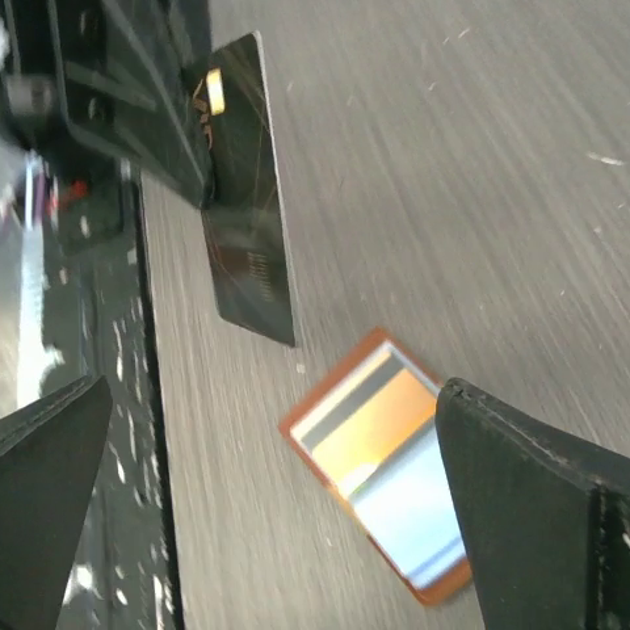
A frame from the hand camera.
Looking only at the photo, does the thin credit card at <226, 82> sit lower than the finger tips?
no
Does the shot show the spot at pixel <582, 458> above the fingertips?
no
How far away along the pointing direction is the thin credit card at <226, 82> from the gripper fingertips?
around 7.7 cm
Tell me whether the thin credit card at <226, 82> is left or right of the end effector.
left
